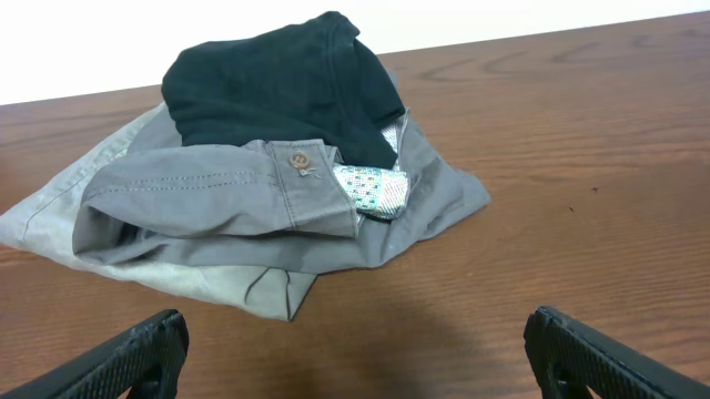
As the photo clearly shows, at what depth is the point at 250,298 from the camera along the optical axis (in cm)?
23.4

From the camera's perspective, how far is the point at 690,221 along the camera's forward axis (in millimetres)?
288

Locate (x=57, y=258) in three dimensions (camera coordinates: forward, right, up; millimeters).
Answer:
(280, -236, -46)

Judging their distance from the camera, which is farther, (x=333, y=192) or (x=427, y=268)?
(x=427, y=268)

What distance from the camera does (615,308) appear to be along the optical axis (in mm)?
240

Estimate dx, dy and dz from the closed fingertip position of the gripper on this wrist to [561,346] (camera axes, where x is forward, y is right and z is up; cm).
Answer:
(-1.5, 4.7, 0.1)

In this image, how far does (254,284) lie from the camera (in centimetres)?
23.7

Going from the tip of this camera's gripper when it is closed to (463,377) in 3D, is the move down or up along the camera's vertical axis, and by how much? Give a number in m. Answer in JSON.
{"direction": "down", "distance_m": 0.073}

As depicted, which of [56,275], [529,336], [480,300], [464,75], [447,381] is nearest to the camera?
[529,336]

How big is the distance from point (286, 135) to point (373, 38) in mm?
380

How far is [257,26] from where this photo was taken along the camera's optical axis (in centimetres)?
53.3

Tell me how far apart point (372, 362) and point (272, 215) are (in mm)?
112

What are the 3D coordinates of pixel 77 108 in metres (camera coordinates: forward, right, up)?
(0.532, -0.419, 0.137)

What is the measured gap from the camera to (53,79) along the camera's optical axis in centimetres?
54.4

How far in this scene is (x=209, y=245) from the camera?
9.10 inches

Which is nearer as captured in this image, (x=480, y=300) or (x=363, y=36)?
(x=480, y=300)

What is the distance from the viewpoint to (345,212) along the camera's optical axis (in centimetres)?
21.1

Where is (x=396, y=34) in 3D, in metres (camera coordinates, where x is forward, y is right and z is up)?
(0.569, 0.061, 0.262)

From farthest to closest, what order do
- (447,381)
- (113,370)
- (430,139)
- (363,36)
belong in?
(363,36) > (430,139) > (447,381) > (113,370)

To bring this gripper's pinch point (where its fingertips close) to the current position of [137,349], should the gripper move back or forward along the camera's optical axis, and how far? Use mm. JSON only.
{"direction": "back", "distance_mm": 21}

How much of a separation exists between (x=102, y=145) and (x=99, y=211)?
0.179m

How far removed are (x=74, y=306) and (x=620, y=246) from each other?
0.424 metres

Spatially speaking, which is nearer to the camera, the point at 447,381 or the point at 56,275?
the point at 447,381

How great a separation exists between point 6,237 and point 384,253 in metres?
0.311

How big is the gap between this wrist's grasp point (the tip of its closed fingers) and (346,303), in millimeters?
169

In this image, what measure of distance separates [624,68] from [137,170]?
58.5cm

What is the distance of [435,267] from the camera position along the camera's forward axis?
27.5cm
